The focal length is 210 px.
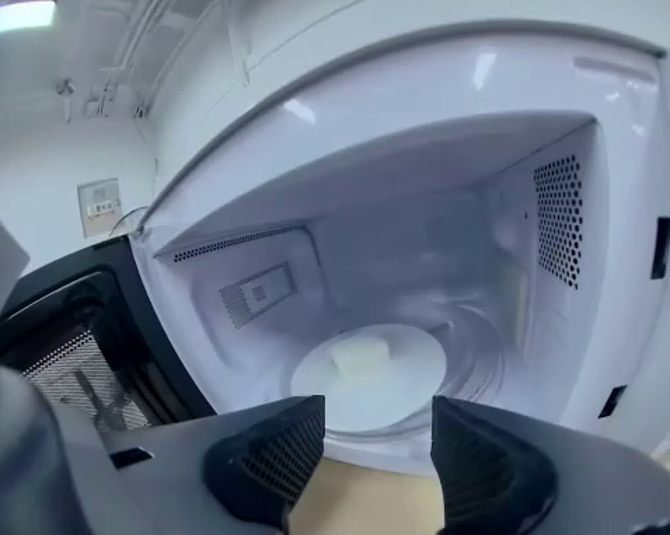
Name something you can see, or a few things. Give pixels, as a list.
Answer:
- microwave door (59, 320)

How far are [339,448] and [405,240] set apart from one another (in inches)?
11.35

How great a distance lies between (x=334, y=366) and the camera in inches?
7.87

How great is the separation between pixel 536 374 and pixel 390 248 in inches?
10.62

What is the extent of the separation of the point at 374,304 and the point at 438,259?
0.13m

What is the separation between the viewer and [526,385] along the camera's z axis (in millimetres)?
101

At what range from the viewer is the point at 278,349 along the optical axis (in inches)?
10.84

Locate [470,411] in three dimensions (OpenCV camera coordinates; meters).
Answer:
(0.051, 0.056, 0.060)

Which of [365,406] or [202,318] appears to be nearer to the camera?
[365,406]

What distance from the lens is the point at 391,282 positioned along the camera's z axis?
352 millimetres

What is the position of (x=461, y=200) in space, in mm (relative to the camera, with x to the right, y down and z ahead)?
(175, -99, 263)

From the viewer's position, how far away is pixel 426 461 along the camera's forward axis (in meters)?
0.10

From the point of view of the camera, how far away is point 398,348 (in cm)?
20.5

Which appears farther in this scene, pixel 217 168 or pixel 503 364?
pixel 503 364

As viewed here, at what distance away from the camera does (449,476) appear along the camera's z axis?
0.06m

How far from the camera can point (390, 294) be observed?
35.6 centimetres

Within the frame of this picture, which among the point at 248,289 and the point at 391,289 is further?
the point at 391,289

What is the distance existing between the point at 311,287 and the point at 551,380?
0.35 meters
